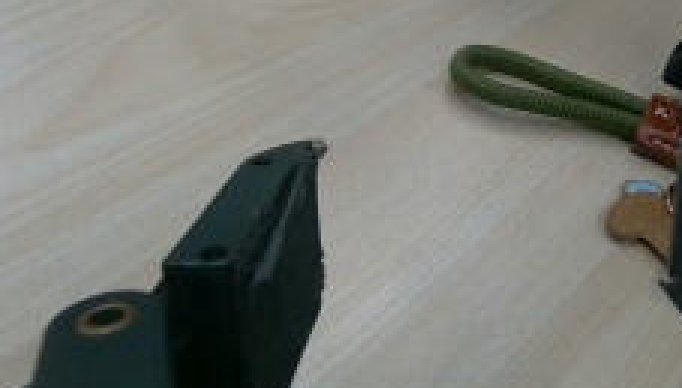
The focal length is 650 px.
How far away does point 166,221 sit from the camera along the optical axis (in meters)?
0.181

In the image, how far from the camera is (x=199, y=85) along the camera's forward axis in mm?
211

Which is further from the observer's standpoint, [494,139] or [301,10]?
[301,10]

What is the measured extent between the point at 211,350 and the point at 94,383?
0.013 meters

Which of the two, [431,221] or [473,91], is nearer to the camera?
[431,221]

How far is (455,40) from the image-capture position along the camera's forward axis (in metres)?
0.230

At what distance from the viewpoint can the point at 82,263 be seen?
173mm

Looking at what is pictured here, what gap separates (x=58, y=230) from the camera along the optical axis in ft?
0.587

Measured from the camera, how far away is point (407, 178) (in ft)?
0.630

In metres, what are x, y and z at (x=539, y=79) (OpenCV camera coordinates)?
(0.067, -0.039, 0.212)

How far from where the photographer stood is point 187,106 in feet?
0.675

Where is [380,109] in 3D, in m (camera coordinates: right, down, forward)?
(0.013, -0.027, 0.209)

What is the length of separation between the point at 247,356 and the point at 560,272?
0.404 ft

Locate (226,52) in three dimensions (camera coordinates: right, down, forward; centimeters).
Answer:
(-3.7, -4.7, 22.0)

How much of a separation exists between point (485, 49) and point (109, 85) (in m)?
0.120

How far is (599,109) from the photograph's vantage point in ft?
0.661

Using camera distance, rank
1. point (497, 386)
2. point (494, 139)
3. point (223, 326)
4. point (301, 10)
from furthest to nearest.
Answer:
point (301, 10) → point (494, 139) → point (497, 386) → point (223, 326)

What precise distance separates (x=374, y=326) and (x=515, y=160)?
0.071 meters

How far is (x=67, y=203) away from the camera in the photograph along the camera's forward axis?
0.184 meters

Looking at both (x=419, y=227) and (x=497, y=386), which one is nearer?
(x=497, y=386)

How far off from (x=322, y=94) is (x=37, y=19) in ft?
0.320

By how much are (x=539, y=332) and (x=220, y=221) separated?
111 mm

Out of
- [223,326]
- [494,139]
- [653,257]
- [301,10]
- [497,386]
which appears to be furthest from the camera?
[301,10]
